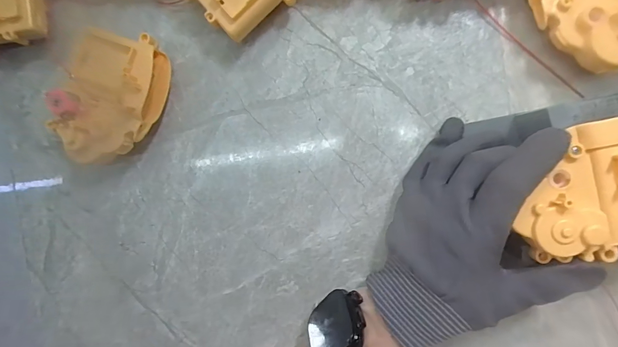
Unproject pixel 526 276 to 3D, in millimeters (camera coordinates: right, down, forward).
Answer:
(122, 58, 199)

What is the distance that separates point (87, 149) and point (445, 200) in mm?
256

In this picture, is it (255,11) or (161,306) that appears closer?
(255,11)

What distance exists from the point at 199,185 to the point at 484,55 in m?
0.235

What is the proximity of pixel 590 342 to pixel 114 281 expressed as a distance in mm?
365

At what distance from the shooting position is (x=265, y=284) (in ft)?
0.910

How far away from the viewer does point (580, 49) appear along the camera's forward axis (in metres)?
0.218

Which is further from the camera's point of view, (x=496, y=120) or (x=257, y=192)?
(x=257, y=192)

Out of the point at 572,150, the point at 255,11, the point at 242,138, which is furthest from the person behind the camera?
the point at 242,138

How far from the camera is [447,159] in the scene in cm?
22.5

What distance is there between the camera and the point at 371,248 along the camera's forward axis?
265 millimetres

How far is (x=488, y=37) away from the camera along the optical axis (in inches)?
9.81

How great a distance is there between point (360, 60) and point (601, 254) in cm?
19.0

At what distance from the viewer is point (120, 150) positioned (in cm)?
26.1

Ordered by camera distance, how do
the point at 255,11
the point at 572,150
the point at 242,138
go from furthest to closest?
1. the point at 242,138
2. the point at 255,11
3. the point at 572,150

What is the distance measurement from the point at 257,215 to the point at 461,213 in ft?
0.487

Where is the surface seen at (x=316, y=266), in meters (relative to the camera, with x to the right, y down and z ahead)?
(0.006, 0.072, 0.270)

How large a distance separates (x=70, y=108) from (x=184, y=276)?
0.505 feet

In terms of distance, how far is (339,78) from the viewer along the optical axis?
10.40 inches

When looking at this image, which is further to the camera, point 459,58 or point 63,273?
point 63,273

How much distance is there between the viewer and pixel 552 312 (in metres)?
0.252

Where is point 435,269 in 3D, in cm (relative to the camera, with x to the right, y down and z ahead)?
(7.2, 5.4, 19.9)

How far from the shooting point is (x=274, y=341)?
0.276 meters
